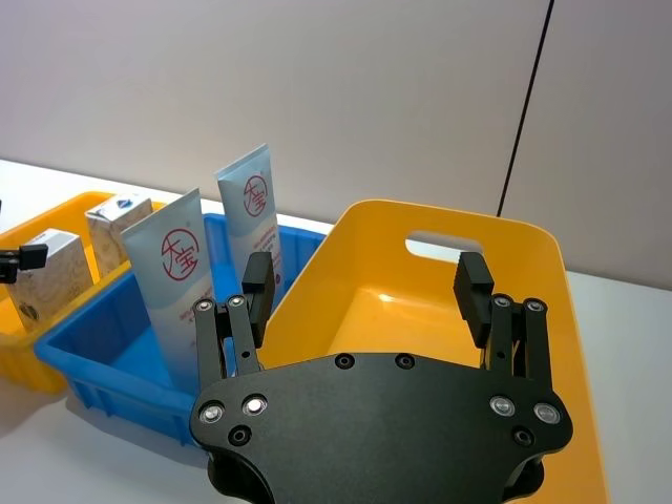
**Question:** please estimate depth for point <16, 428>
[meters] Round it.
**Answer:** ~0.33 meters

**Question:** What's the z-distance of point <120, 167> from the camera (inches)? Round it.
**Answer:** ~27 inches

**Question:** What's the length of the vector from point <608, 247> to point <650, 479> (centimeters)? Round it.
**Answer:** ~27 centimeters

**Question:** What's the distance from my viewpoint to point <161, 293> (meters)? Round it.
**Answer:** ~0.29 meters

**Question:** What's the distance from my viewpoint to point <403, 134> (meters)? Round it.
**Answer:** ~0.50 meters

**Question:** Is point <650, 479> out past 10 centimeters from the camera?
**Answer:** Yep

